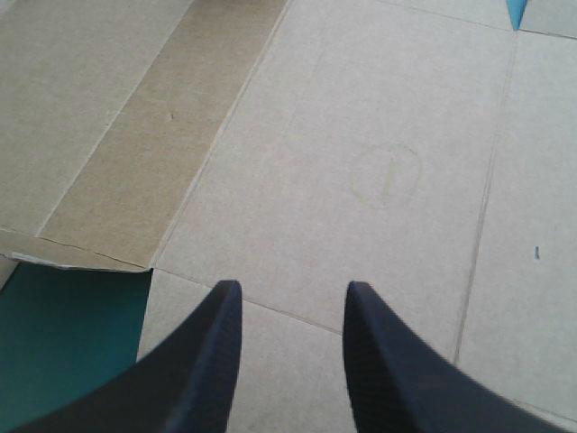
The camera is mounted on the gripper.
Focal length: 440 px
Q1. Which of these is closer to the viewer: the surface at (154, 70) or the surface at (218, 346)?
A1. The surface at (218, 346).

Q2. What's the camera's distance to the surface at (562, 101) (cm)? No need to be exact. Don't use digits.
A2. Thirty-two centimetres.

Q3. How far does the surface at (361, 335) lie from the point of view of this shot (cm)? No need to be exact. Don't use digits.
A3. Ten centimetres.

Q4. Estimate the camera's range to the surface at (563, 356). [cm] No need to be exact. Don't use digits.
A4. Twenty-four centimetres.

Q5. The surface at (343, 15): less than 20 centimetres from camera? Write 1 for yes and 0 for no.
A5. 0

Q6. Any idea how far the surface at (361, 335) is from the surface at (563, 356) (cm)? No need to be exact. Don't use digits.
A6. Twenty centimetres.

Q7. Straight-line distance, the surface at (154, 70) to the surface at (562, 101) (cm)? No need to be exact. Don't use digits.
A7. Thirty-one centimetres.

